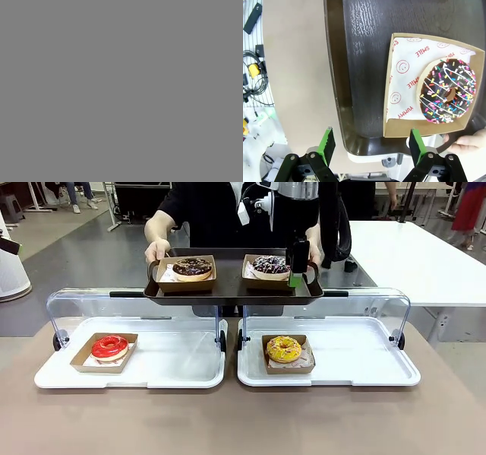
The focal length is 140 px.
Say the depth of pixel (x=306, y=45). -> 36.1 centimetres, roughly.
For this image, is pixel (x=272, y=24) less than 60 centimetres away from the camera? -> yes
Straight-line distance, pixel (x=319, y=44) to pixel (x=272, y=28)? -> Around 17.9 centimetres, point to point.
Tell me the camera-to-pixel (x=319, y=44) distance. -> Approximately 36.3 centimetres.
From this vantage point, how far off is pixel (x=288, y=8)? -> Roughly 31.2 centimetres.
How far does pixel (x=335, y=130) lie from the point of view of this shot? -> The camera is 47.3 centimetres from pixel (x=335, y=130).
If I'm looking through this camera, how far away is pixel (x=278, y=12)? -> It's 31.2 centimetres away.
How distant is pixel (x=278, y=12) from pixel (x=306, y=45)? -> Around 15.6 centimetres.
